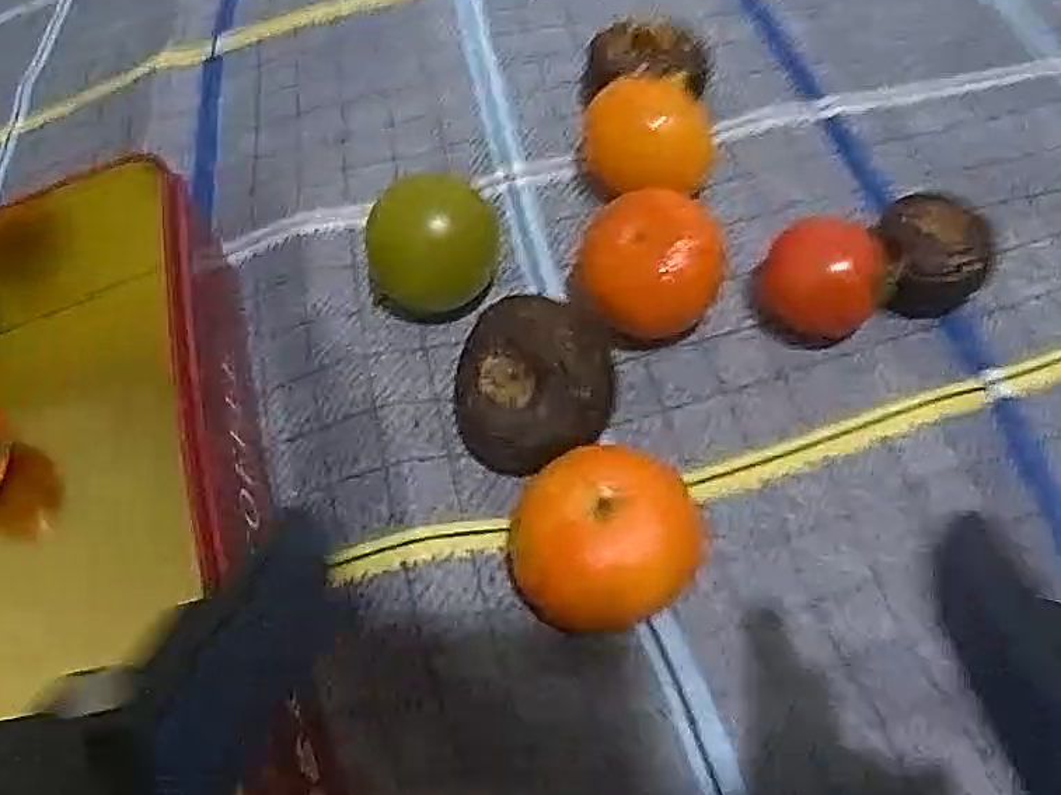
**Once the picture is rotated 180 degrees, which would have the larger top-origin y pixel value, the red tomato at [817, 283] or the big round orange at [607, 536]?
a) the big round orange
b) the red tomato**
b

**A horizontal scan of the image sees the red tomato at [817, 283] before the big round orange at [607, 536]. At which edge, left or right, does the scan finish?
a) right
b) left**
b

**If the image is given a quarter turn counterclockwise, would the big round orange at [607, 536] end up above or below the red tomato at [817, 283]?
a) above
b) below**
b

**When handing tools across in bottom-to-top image order, which of the green fruit at [435, 239] or the big round orange at [607, 536] passes over last?
a) the green fruit
b) the big round orange**
a

